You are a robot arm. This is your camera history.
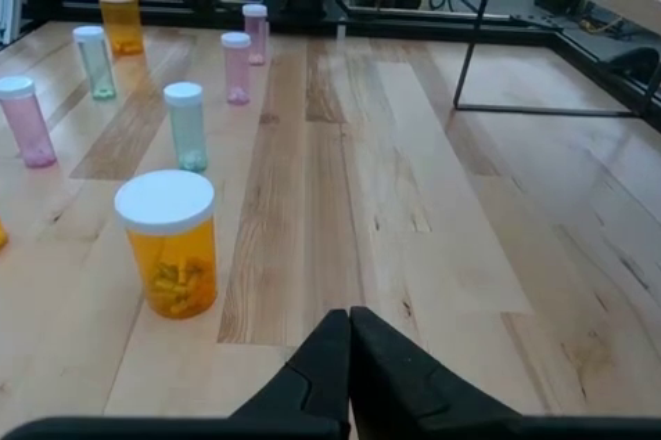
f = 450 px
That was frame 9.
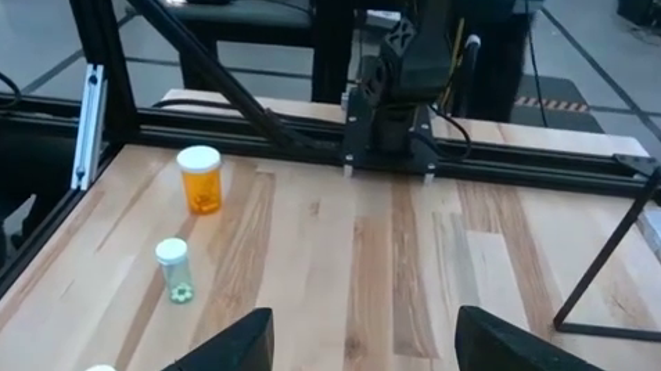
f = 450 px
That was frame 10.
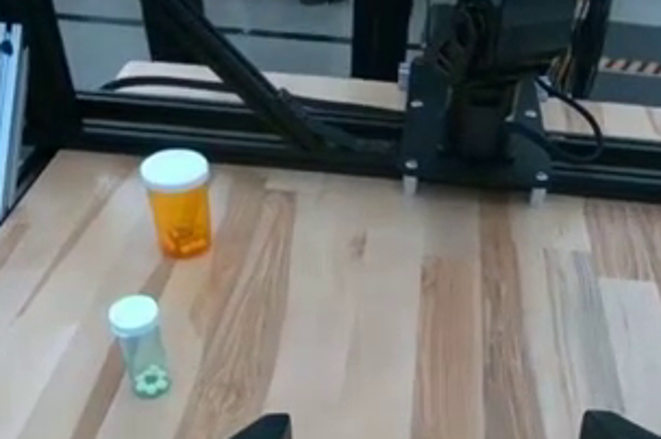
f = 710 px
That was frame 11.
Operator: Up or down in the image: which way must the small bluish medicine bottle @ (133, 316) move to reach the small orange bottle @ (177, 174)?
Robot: up
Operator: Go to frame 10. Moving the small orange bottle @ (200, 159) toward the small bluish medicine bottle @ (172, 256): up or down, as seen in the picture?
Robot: down
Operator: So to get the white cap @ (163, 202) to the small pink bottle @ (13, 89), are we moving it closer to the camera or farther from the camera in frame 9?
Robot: farther
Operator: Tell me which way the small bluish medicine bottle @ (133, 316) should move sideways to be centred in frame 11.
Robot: right
